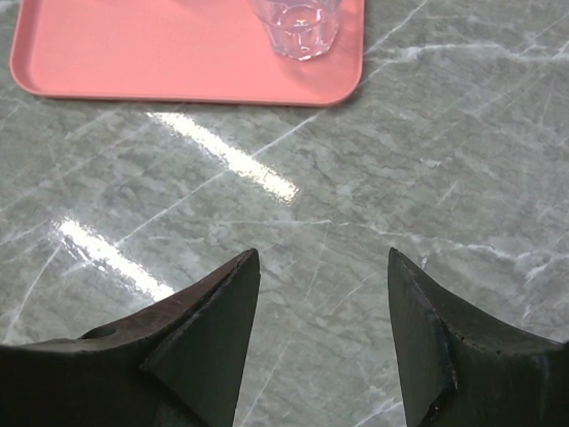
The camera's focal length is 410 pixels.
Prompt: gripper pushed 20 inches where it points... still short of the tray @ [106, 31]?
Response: No

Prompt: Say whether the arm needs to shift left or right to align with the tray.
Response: left

